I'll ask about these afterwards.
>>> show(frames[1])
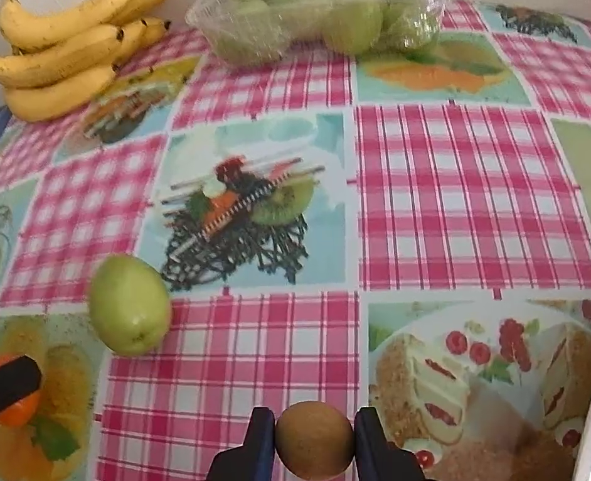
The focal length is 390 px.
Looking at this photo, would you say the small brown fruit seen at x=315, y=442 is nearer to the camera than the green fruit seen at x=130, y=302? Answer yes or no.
yes
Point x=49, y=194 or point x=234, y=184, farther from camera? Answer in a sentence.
Point x=49, y=194 is the more distant one.
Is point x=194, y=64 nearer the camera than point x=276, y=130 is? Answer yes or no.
no
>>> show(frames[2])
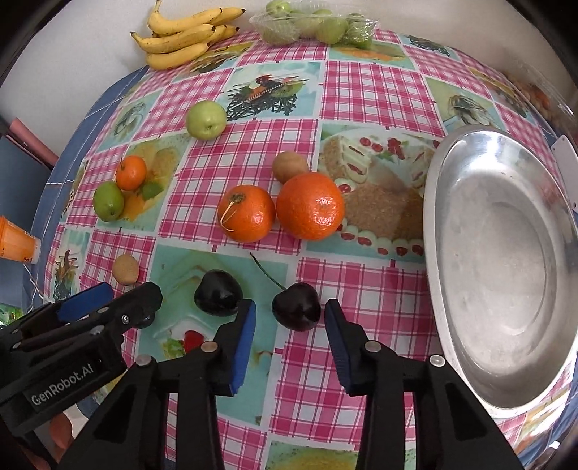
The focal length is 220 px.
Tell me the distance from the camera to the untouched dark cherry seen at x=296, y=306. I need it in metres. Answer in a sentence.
It's 0.117 meters away.
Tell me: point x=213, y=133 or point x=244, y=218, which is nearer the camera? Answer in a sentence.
I'd say point x=244, y=218.
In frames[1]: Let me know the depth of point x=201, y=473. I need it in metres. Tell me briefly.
Depth: 0.134 meters.
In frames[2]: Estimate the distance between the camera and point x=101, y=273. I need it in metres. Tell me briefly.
Close to 0.169 meters.
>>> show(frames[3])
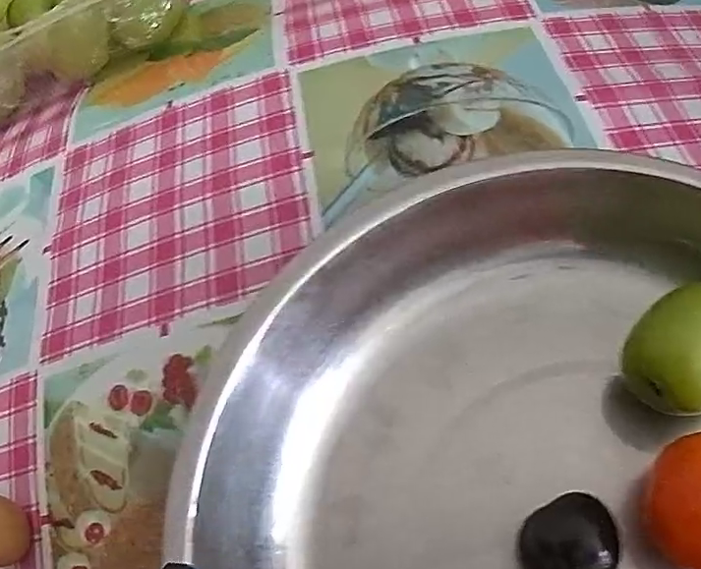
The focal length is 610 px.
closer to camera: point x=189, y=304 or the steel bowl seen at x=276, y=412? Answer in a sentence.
The closer one is the steel bowl seen at x=276, y=412.
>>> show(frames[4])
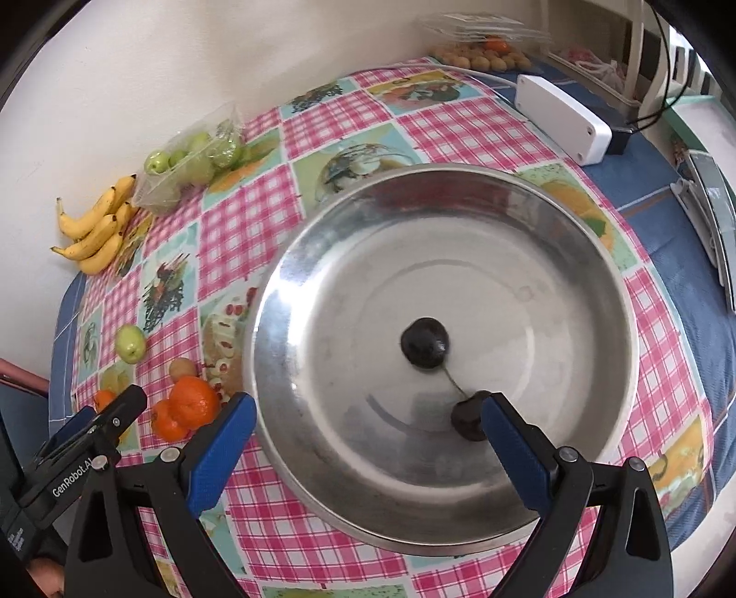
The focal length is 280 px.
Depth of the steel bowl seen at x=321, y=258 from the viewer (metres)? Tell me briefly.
Estimated at 0.192 meters.
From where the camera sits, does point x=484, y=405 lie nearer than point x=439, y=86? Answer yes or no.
yes
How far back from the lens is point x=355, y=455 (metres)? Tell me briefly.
Close to 0.155 meters.
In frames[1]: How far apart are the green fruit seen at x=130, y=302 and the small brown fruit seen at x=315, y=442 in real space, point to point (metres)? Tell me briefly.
Straight line: 0.095 meters.
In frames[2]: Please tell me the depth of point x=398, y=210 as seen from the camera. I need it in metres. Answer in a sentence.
It's roughly 0.140 meters from the lens.
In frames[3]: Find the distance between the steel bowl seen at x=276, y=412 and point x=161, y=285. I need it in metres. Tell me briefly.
About 0.087 meters.
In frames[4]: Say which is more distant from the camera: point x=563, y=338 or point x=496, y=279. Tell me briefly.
Point x=496, y=279, I'd say.
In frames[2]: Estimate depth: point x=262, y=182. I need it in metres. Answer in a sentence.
Its depth is about 0.163 meters.
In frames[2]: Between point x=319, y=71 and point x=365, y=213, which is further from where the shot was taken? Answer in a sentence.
Point x=319, y=71 is further away.
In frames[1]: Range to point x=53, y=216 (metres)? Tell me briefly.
0.242 meters or so.
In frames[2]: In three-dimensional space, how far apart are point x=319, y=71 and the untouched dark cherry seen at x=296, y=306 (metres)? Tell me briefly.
Roughly 0.252 meters in a straight line.
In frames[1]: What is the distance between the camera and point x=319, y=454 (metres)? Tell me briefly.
About 0.096 meters.
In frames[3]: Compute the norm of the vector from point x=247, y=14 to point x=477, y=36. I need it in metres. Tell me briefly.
~0.138 meters
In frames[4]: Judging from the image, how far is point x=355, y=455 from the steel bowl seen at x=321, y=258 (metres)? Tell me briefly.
Around 0.131 meters.
